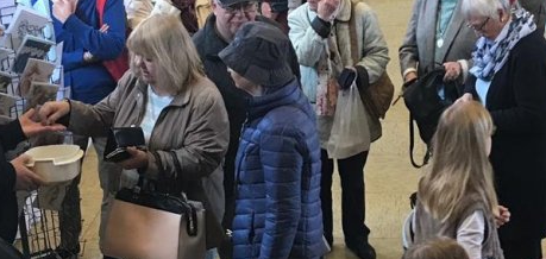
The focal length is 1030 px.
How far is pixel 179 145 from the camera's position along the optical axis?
370 centimetres

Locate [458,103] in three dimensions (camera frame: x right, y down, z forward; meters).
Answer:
(0.63, -0.09, 3.46)

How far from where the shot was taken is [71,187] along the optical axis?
15.5 feet

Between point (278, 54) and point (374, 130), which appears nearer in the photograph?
point (278, 54)

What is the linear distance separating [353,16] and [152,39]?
1241 mm

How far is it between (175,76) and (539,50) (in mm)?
1398

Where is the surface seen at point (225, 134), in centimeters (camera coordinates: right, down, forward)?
(-17, 2, 370)

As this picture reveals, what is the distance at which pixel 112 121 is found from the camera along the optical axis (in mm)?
4078

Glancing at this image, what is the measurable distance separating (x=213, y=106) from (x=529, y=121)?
123 centimetres

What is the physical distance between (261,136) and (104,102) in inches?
40.5

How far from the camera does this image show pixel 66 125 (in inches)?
159

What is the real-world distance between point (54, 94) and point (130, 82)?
1.45 feet

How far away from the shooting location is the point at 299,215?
135 inches

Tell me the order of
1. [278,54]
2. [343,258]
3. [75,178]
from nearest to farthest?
[278,54] → [75,178] → [343,258]

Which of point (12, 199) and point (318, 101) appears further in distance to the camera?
point (318, 101)

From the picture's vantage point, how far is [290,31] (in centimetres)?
461

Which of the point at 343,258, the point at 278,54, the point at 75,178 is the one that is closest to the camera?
the point at 278,54

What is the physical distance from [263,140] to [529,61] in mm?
1200

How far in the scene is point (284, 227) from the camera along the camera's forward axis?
336 centimetres

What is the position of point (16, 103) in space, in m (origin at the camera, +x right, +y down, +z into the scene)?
(-1.02, -0.10, 4.17)

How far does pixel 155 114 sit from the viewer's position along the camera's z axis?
384 centimetres

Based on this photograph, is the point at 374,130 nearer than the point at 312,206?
No

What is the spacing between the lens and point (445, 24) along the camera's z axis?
182 inches
